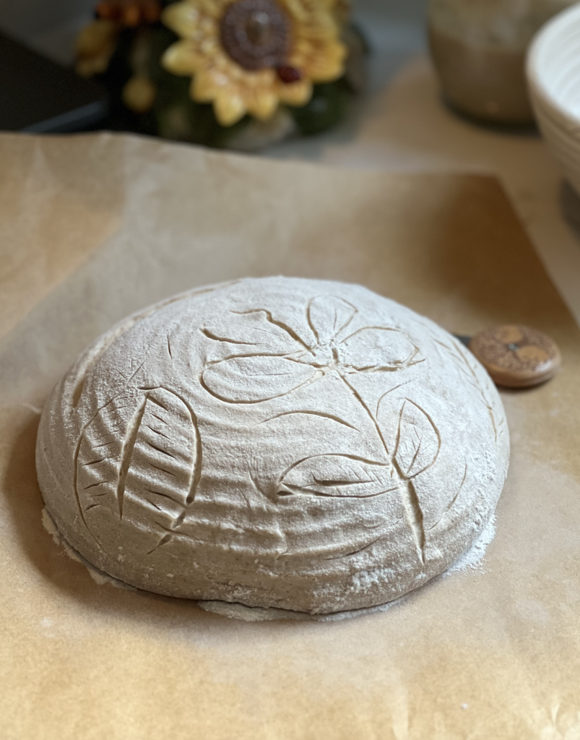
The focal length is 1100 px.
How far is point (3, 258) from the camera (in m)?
0.606
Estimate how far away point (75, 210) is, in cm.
63.7
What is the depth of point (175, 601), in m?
0.484
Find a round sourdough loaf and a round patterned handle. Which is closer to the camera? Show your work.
Round sourdough loaf: at (274, 448), depth ≈ 47.2 cm
Round patterned handle: at (516, 355), depth ≈ 59.1 cm
Compare the depths: 47.2 < 59.1
Answer: round sourdough loaf
